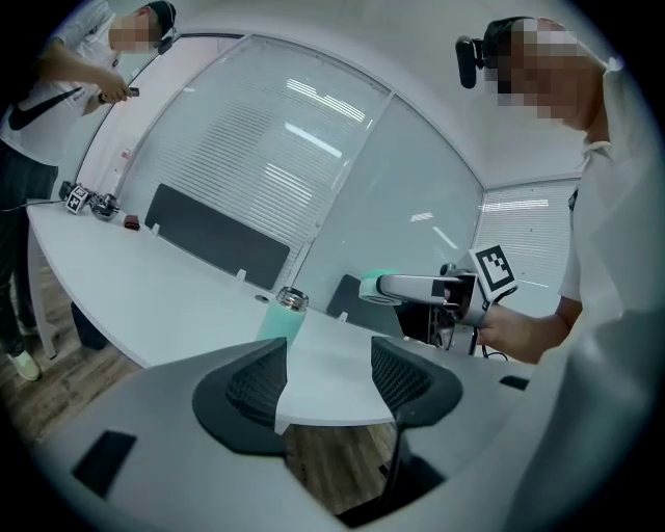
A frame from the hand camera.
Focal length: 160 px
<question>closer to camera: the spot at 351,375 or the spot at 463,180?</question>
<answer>the spot at 351,375</answer>
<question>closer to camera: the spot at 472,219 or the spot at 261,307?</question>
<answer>the spot at 261,307</answer>
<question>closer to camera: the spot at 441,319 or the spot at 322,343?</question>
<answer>the spot at 441,319</answer>
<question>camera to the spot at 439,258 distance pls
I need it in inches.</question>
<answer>40.8 in</answer>
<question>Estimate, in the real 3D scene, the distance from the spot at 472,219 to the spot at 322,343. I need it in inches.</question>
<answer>62.9 in</answer>
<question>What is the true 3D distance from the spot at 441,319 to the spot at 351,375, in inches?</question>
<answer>13.5 in</answer>
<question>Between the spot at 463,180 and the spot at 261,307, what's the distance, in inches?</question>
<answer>69.6 in</answer>
